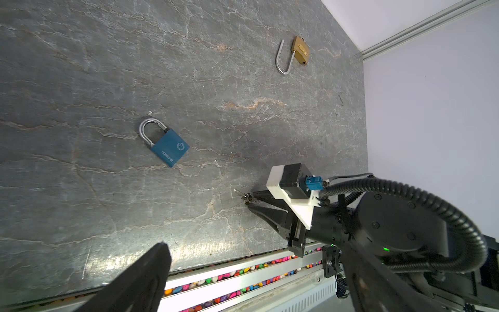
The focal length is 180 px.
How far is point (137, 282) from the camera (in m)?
0.07
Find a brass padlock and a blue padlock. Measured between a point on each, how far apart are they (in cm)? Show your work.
Brass padlock: at (297, 51), depth: about 44.7 cm
Blue padlock: at (168, 147), depth: about 23.4 cm
Difference in the image plane: about 32.6 cm
Depth difference = 44.7 - 23.4 = 21.3 cm
Distance = sqrt(difference in the image plane^2 + depth difference^2) = sqrt(32.6^2 + 21.3^2) = 38.9 cm
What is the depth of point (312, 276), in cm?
41.8
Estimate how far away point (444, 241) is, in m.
0.15
